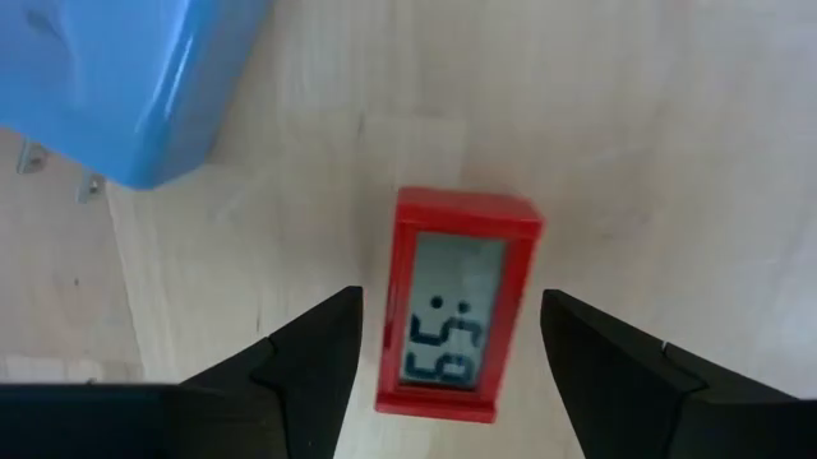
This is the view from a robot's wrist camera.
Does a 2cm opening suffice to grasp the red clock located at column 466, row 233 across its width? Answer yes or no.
no

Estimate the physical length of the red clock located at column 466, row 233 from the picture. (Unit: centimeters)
6.2

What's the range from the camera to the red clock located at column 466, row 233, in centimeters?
9.9

